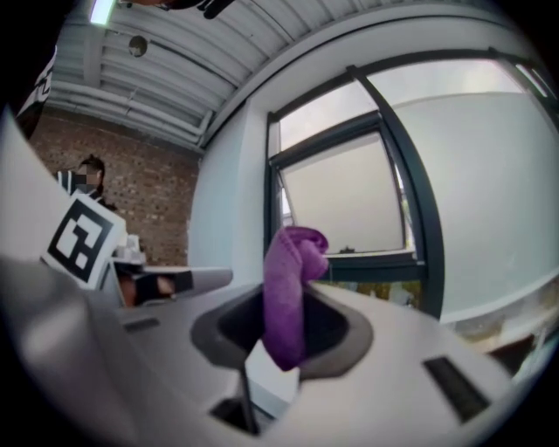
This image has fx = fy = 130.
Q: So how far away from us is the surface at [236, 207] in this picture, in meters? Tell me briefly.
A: Estimated at 0.739 m.
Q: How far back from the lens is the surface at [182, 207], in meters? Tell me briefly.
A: About 1.362 m from the camera.
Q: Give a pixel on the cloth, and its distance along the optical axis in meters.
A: [292, 292], 0.077 m
